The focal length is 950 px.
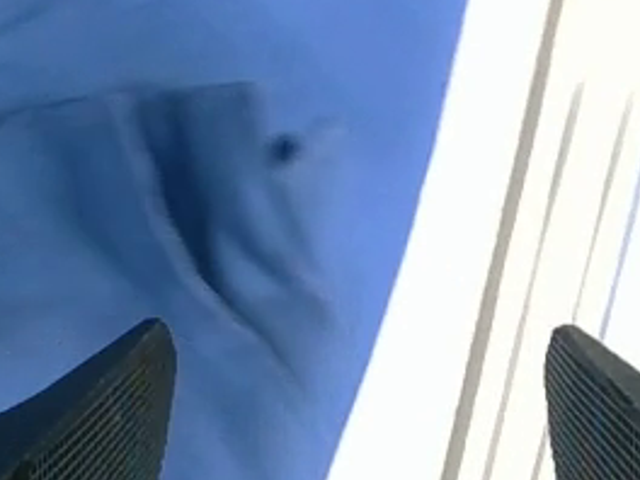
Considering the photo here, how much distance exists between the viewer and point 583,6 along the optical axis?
0.308m

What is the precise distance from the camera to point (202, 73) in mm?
204

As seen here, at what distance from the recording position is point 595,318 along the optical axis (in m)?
0.368

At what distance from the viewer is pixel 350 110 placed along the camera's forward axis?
230 mm

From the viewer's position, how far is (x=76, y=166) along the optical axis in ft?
0.587

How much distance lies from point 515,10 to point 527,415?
0.518 ft

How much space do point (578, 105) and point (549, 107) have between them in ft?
0.047

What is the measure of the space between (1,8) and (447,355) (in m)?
0.200

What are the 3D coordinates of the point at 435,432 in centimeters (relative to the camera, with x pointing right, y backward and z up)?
(4.1, -33.5, -6.8)

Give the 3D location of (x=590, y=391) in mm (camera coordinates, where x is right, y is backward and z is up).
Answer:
(37, -128, -21)

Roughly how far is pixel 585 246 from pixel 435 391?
80 millimetres

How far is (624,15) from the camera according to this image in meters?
0.321

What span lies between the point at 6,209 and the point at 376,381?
0.529 feet

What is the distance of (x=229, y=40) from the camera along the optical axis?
0.208 meters

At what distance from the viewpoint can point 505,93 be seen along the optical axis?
11.81 inches

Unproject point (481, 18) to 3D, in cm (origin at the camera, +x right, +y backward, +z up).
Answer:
(4.9, -28.4, 6.7)

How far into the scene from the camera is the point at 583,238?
1.138 ft

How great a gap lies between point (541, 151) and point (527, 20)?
47 millimetres
